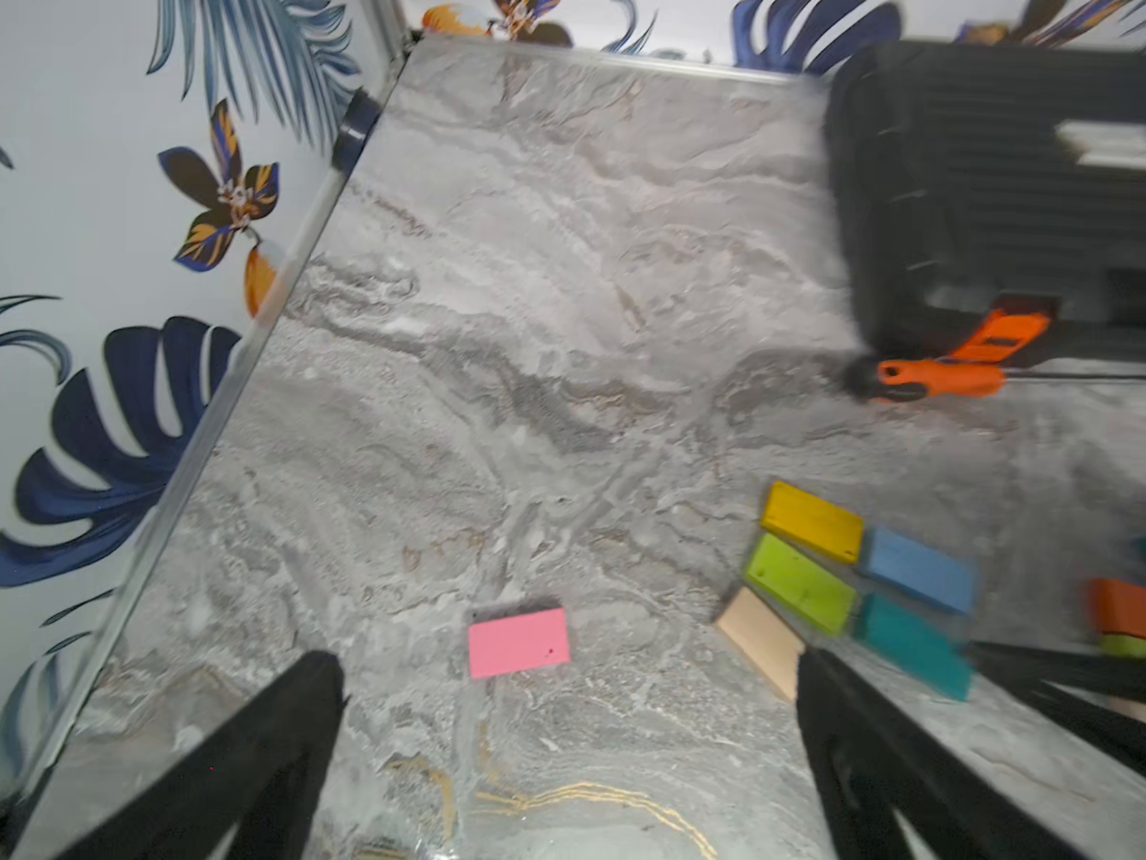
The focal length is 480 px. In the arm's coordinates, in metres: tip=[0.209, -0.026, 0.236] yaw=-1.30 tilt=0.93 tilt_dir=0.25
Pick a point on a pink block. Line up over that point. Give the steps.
Pink block: pixel (519, 641)
Where the gripper would land: (562, 665)
Error right in the picture ~ -0.027 m
Error up in the picture ~ 0.013 m
Picture right, in the arm's axes = (cos(yaw), sin(yaw)) = (cos(-1.30), sin(-1.30)) = (0.267, -0.964)
Picture up, in the arm's axes = (-sin(yaw), cos(yaw)) = (0.964, 0.267)
Move = error right * picture right + error up * picture up = -0.027 * (0.267, -0.964) + 0.013 * (0.964, 0.267) = (0.005, 0.029) m
Target = tip + move = (0.209, -0.026) + (0.005, 0.029) = (0.214, 0.003) m
Distance to move = sqrt(0.005**2 + 0.029**2) = 0.029 m
Lined up before the move (within 0.02 m)? 0.029 >= 0.02, so no
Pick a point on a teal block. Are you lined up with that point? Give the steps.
Teal block: pixel (912, 646)
Where the gripper would land: (562, 665)
Error right in the picture ~ 0.214 m
Error up in the picture ~ 0.008 m
Picture right, in the arm's axes = (cos(yaw), sin(yaw)) = (cos(-1.30), sin(-1.30)) = (0.267, -0.964)
Picture up, in the arm's axes = (-sin(yaw), cos(yaw)) = (0.964, 0.267)
Move = error right * picture right + error up * picture up = 0.214 * (0.267, -0.964) + 0.008 * (0.964, 0.267) = (0.065, -0.204) m
Target = tip + move = (0.209, -0.026) + (0.065, -0.204) = (0.274, -0.230) m
Distance to move = sqrt(0.065**2 + (-0.204)**2) = 0.214 m
Lined up (within 0.02 m)? 0.214 >= 0.02, so no
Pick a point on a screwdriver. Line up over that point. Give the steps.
Screwdriver: pixel (934, 378)
Where the gripper would land: (562, 665)
Error right in the picture ~ 0.273 m
Error up in the picture ~ 0.175 m
Picture right, in the arm's axes = (cos(yaw), sin(yaw)) = (cos(-1.30), sin(-1.30)) = (0.267, -0.964)
Picture up, in the arm's axes = (-sin(yaw), cos(yaw)) = (0.964, 0.267)
Move = error right * picture right + error up * picture up = 0.273 * (0.267, -0.964) + 0.175 * (0.964, 0.267) = (0.242, -0.216) m
Target = tip + move = (0.209, -0.026) + (0.242, -0.216) = (0.451, -0.242) m
Distance to move = sqrt(0.242**2 + (-0.216)**2) = 0.324 m
Lined up before the move (within 0.02 m)? 0.324 >= 0.02, so no
